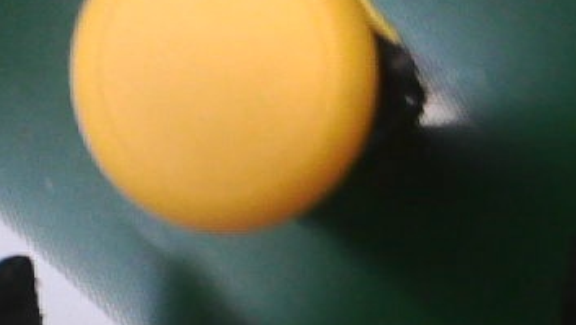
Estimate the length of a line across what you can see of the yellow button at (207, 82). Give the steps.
True size ≈ 3.5 cm
Endpoints: (87, 143), (361, 5)
Size in the image = √((361 − 87)² + (143 − 5)²) = 307 px
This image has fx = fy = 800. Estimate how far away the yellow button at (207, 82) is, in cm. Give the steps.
Depth = focal length × true size ÷ size in the image = 800 × 3.5 ÷ 307 = 9.1 cm
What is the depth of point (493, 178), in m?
0.161
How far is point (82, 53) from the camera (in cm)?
9.3
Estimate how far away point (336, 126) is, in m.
0.086
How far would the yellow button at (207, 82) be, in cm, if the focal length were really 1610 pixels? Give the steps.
Depth = focal length × true size ÷ size in the image = 1610 × 3.5 ÷ 307 = 18.4 cm
